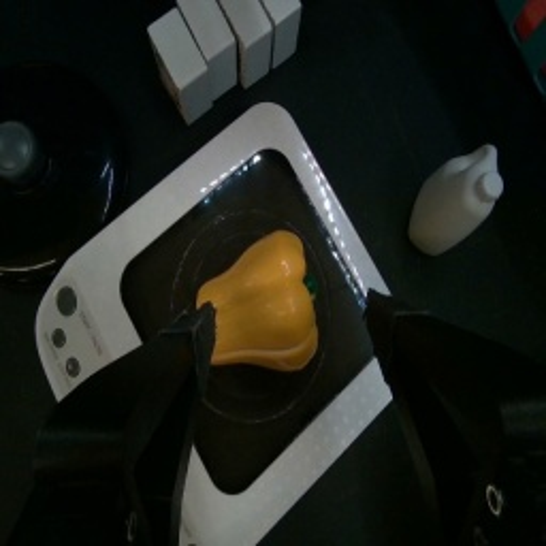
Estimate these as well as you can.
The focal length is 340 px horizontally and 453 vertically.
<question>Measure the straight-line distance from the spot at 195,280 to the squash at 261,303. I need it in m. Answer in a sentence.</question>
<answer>Between the spot at 195,280 and the squash at 261,303, the distance is 0.060 meters.</answer>
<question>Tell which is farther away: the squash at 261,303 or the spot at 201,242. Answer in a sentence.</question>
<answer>Comparing how far the squash at 261,303 and the spot at 201,242 are from the camera, the farther is the spot at 201,242.</answer>
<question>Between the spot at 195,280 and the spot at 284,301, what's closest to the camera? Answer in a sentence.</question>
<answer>Comparing the spot at 195,280 and the spot at 284,301, the smaller distance from the camera belongs to the spot at 284,301.</answer>
